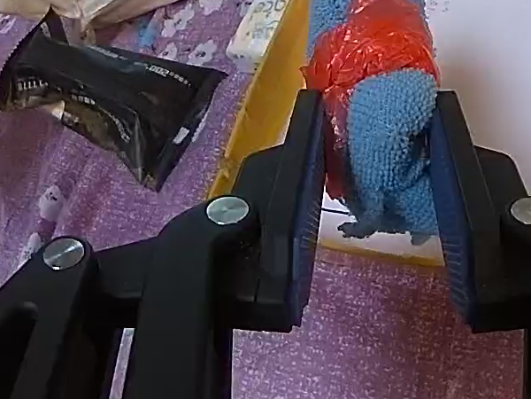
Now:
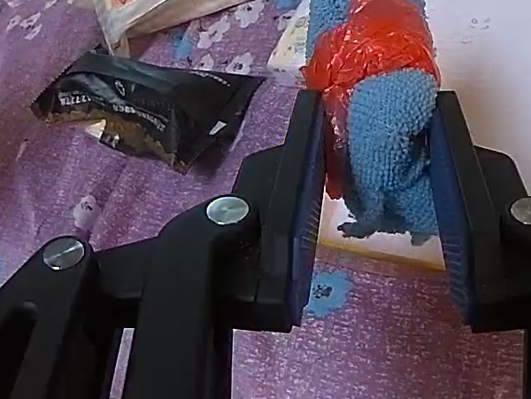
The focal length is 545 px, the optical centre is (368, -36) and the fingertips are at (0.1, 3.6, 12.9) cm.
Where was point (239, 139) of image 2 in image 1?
[201, 129]
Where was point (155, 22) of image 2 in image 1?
[120, 12]
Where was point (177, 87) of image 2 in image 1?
[143, 78]
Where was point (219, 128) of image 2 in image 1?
[188, 119]
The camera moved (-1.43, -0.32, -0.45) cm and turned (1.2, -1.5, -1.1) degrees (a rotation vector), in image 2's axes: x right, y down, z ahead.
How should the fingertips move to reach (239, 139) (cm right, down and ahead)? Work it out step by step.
Match in image 1: (201, 129)
Lens distortion: too large to triangulate
Depth by eye: about 26.3 cm
Right of the camera: about -6.6 cm
Down from the camera: about 9.0 cm
From the fingertips = (right, down, depth) - fingertips = (-6.6, 9.0, 26.3) - (0.1, 3.6, 12.9) = (-6.7, 5.4, 13.4) cm
If I closed now, would that point be between the fingertips? no
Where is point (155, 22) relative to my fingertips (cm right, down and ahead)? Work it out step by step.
Match in image 1: (120, 12)
Lens distortion: too large to triangulate
Depth by eye: about 35.2 cm
Right of the camera: about -14.6 cm
Down from the camera: about 4.0 cm
From the fingertips = (right, down, depth) - fingertips = (-14.6, 4.0, 35.2) - (0.1, 3.6, 12.9) = (-14.7, 0.4, 22.3) cm
If I closed now, would that point be between the fingertips? no
